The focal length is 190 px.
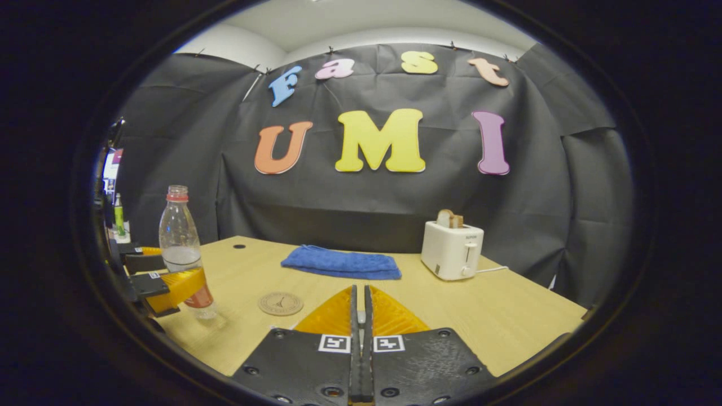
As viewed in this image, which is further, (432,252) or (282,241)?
(282,241)

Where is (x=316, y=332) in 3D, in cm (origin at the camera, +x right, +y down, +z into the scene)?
(-2.5, 7.7, 7.3)

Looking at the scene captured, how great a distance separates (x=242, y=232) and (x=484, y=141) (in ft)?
4.006

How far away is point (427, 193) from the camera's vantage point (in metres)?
0.633

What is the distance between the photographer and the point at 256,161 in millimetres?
773

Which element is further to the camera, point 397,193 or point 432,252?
point 397,193

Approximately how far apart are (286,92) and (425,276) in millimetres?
1249

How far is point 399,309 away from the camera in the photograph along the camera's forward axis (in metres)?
0.099

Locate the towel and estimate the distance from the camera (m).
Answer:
(342,263), 0.521 m

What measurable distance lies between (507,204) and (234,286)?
0.945m

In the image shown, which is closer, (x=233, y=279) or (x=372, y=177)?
(x=233, y=279)

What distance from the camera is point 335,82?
2.397 ft

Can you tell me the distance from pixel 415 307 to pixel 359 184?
52.2 cm

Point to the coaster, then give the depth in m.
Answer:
(281, 303), 0.291 m

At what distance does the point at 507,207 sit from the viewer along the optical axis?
0.551 meters

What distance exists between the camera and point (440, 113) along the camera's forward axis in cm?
61.3

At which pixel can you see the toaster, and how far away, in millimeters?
(452, 255), 419 millimeters

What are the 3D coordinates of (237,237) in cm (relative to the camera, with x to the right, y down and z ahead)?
(-63.8, 17.5, 74.2)

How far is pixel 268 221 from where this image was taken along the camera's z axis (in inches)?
29.72

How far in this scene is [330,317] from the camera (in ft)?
0.295

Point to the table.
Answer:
[508, 322]
